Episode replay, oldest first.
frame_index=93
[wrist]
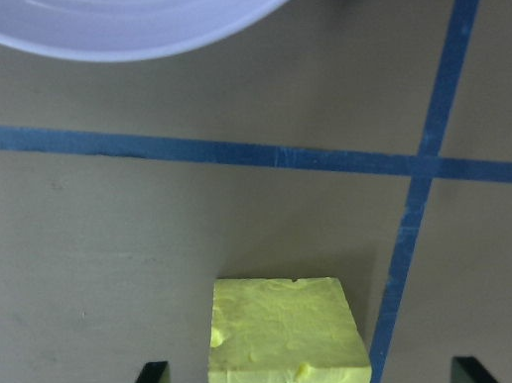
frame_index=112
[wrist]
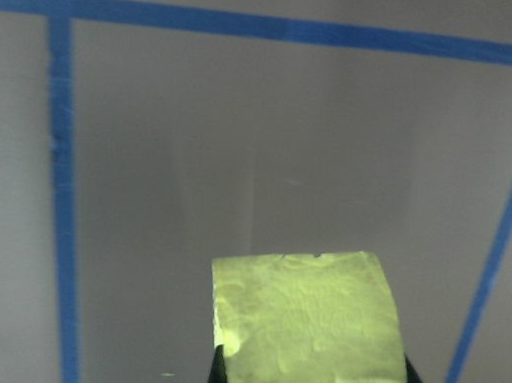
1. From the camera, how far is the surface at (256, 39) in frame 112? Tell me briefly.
8.3 inches, roughly.
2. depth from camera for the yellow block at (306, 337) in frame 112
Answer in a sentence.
It's 5.3 inches away.
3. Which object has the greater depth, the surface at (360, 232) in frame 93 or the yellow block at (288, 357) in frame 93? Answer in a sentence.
That's the surface at (360, 232) in frame 93.
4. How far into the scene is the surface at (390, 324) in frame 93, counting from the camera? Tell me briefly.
9.3 inches or so.
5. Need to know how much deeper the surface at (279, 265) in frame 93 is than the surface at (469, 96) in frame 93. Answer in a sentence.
The surface at (279, 265) in frame 93 is 1.1 inches farther back.
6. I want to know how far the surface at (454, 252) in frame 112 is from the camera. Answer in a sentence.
Its depth is about 10.4 inches.
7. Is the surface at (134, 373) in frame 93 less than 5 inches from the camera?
no
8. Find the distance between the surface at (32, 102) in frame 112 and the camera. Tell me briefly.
8.3 inches, roughly.
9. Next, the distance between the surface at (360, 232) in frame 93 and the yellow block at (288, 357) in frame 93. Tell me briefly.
Straight line: 2.9 inches.
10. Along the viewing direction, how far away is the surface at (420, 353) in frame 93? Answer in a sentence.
Its depth is about 9.6 inches.
